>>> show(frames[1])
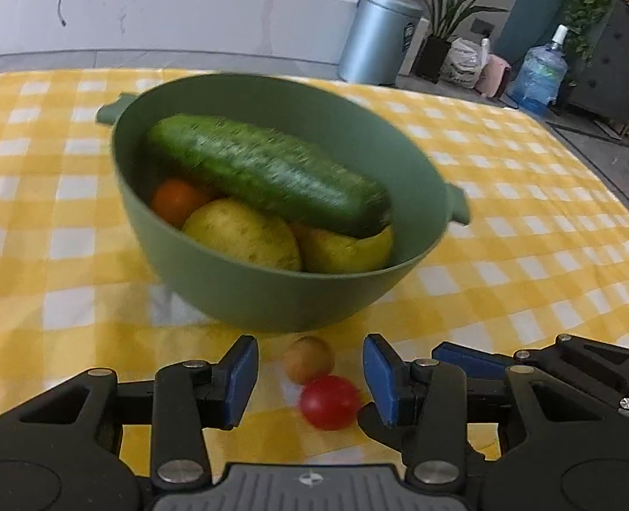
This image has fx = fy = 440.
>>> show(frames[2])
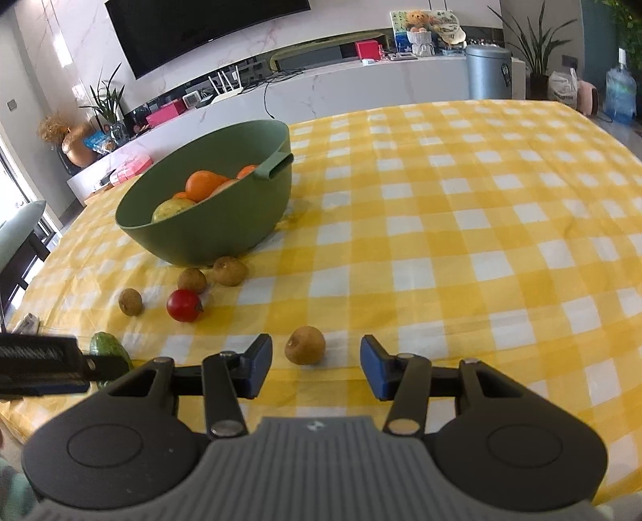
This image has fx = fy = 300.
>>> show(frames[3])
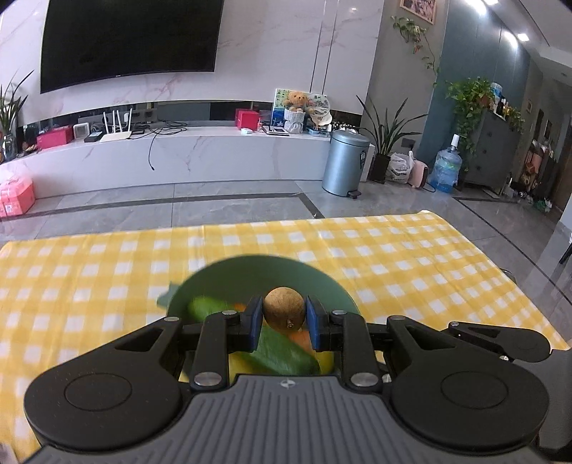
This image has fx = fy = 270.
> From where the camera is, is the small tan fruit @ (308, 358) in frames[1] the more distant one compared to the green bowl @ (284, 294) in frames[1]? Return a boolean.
True
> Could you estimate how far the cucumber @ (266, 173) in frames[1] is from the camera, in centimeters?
19.3 cm.
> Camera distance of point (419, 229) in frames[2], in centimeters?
Maybe 23.9 cm.
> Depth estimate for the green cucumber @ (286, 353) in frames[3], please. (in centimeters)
It's 19.2 cm away.
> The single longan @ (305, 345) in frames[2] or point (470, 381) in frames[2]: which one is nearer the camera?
Point (470, 381) in frames[2] is the nearer one.
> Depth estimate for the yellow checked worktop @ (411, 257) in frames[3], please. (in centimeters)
Around 49.9 cm.
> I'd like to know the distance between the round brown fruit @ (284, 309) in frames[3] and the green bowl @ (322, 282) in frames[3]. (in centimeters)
17.0 cm or so.
